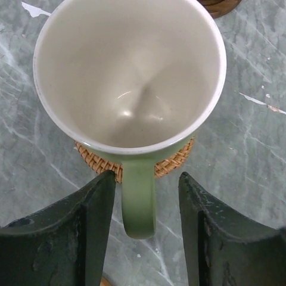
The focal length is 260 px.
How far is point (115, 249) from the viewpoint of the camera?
196mm

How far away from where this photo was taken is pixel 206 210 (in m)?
0.085

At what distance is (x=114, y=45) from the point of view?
5.65 inches

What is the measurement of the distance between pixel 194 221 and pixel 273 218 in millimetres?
141

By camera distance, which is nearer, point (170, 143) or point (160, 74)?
point (170, 143)

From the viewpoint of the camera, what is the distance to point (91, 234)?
0.100m

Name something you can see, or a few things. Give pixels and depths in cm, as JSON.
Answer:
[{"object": "handle", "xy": [139, 203], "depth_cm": 11.5}]

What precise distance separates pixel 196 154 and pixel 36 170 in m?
0.130

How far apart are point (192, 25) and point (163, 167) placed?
0.370 ft

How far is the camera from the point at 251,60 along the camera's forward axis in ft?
0.741

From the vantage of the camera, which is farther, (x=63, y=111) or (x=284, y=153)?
(x=284, y=153)

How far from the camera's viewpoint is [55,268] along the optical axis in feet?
0.222

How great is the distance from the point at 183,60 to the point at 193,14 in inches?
1.13

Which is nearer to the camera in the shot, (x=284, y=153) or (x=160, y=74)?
(x=160, y=74)

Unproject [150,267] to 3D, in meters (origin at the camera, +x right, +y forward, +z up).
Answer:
(0.006, 0.193, -0.094)

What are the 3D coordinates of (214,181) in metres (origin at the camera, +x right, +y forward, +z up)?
(0.058, 0.205, -0.032)

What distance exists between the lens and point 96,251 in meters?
0.110

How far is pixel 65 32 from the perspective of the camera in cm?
12.0
